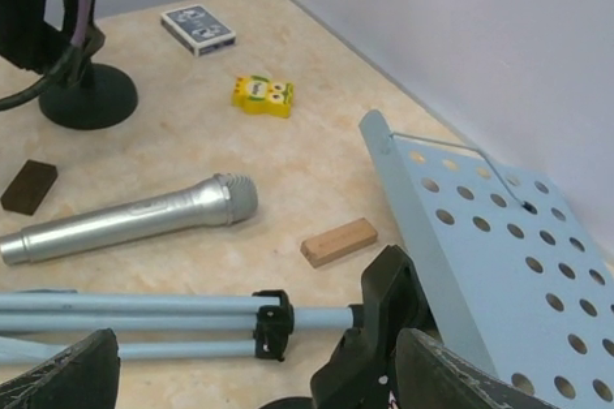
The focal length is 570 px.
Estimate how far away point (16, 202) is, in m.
0.525
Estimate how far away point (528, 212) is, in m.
0.583
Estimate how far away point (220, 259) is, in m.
0.528
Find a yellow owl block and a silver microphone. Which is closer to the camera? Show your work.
Yellow owl block: at (262, 97), depth ≈ 66.1 cm
Silver microphone: at (217, 202), depth ≈ 52.2 cm
Depths: 52.2 < 66.1
Closer: silver microphone
